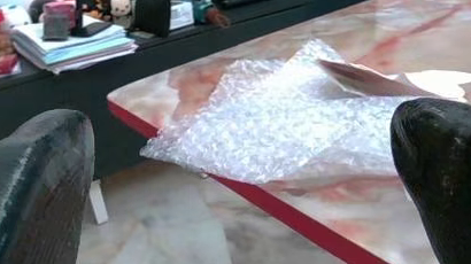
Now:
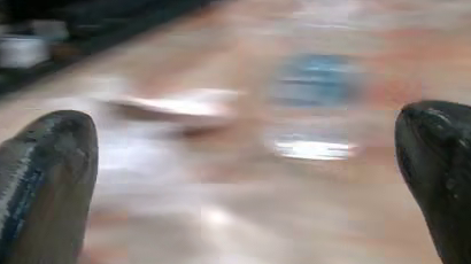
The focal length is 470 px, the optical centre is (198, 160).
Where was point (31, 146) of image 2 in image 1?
on the gripper
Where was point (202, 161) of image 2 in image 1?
hidden
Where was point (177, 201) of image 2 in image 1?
hidden
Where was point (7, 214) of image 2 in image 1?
on the gripper
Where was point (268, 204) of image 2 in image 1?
out of view
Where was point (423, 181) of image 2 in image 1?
on the gripper
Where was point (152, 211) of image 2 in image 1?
hidden
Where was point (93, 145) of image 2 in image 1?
on the gripper
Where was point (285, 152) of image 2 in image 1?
out of view
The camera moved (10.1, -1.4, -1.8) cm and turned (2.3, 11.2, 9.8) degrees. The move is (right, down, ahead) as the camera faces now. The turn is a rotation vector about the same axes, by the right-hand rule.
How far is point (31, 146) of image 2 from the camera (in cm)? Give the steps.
Match in image 1: it moves with the camera, so can't triangulate
Estimated depth: about 7.2 cm
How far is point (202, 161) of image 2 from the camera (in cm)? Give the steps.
Match in image 1: hidden, so can't triangulate
Estimated depth: about 34.5 cm
